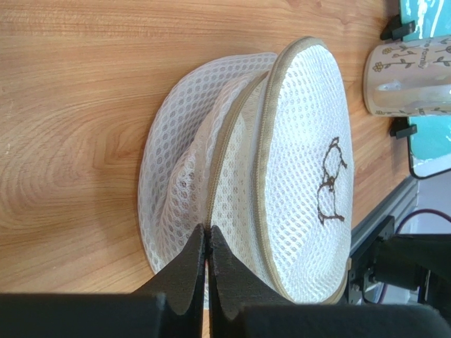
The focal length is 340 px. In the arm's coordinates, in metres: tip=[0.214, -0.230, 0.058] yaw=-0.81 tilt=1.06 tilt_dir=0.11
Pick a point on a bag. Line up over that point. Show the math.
Bag: pixel (285, 157)
Going straight down, the gripper lands at: (163, 224)
Gap right in the image ≈ 0.045 m
Gap up in the image ≈ 0.034 m
Image right, in the arm's axes = (cos(yaw), sin(yaw)) = (cos(-0.81), sin(-0.81)) = (0.689, -0.724)
Image up, in the arm's axes = (-sin(yaw), cos(yaw)) = (0.724, 0.689)
Move = gap right × image right + gap up × image up = 0.045 × (0.689, -0.724) + 0.034 × (0.724, 0.689) = (0.056, -0.009) m
Goal = tip + move = (0.214, -0.230) + (0.056, -0.009) = (0.270, -0.239) m
Length of the move = √(0.056² + (-0.009)²) = 0.057 m
Lined up before moving (within 0.02 m)? 0.057 ≥ 0.02, so no
